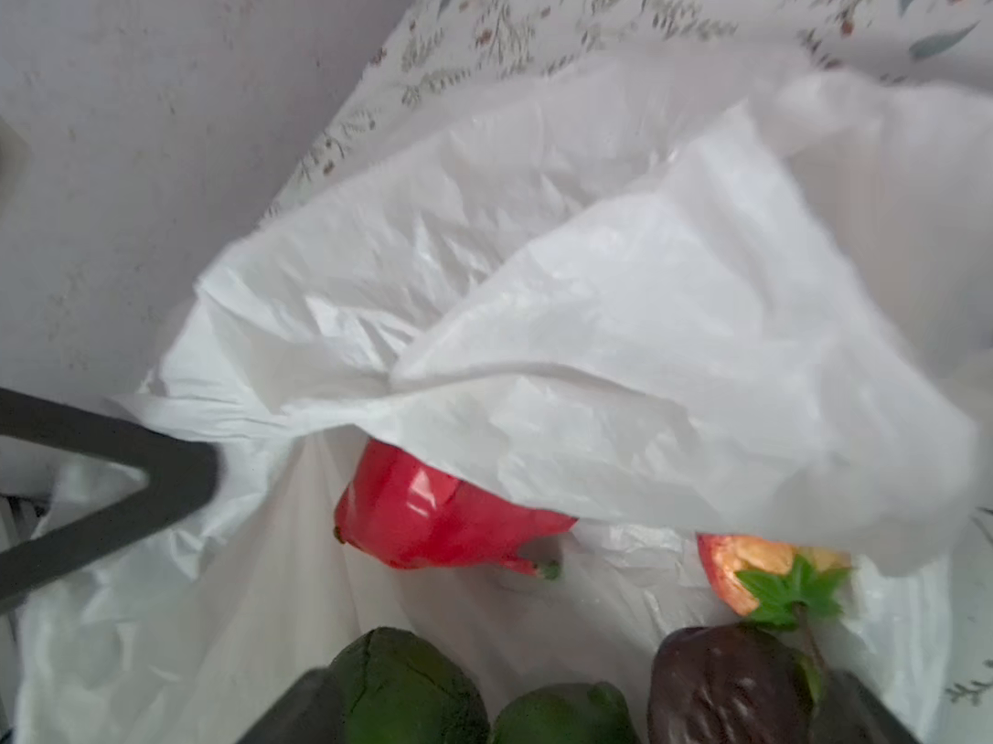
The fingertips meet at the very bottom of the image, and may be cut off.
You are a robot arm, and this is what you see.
Question: Please tell me the depth of the strawberry at column 754, row 567 as seen from the camera. A rough figure will do. Spell it out.
Answer: two hundred thirteen millimetres

Question: Do the fingers need to come up or go down in the wrist cam's view to aim at the dark purple ball at column 731, row 721?
Answer: down

Question: To center the gripper on the dark purple ball at column 731, row 721, go left or right?
Answer: right

Question: how far sideways is the strawberry at column 754, row 567 from the tool tip
A rough figure will do. Spell it out.
Answer: right sixty-two millimetres

Question: how far ahead of the gripper tips is the dark purple ball at column 731, row 721 along its axis
A rough figure will do. Spell it out.
Answer: sixty-two millimetres

